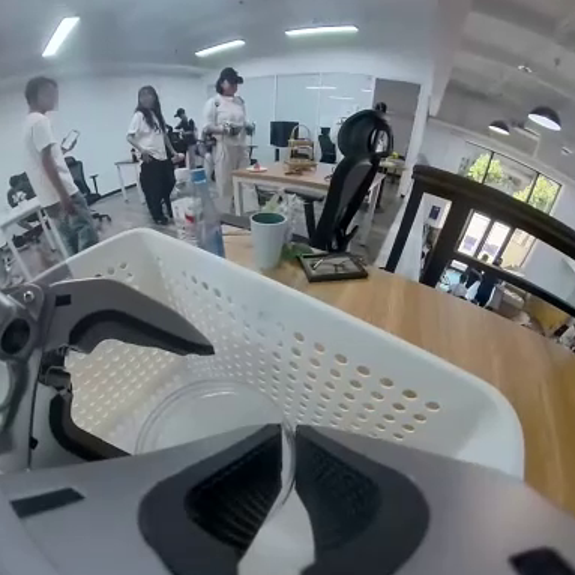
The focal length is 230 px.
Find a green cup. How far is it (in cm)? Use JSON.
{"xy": [270, 239], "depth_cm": 49.5}
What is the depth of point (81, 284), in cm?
11.0
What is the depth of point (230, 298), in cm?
18.7
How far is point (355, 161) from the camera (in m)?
0.592
